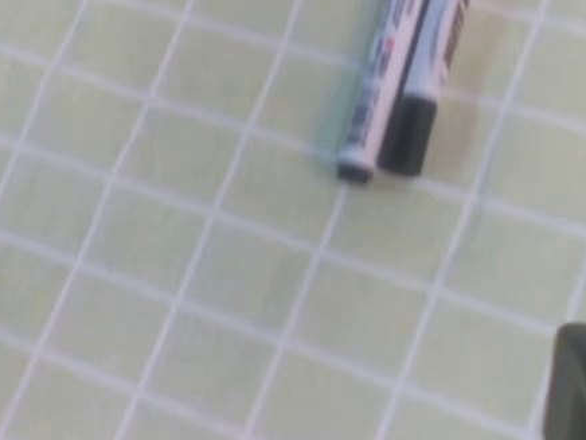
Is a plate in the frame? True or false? false
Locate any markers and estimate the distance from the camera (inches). (398, 37), 12.8 inches
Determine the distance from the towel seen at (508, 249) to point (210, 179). towel not visible
